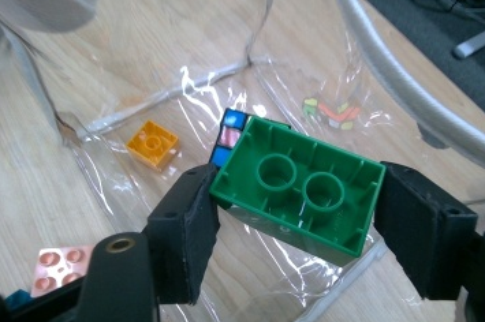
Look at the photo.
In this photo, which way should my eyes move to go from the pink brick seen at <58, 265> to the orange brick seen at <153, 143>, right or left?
right
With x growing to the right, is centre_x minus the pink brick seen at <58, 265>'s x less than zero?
no
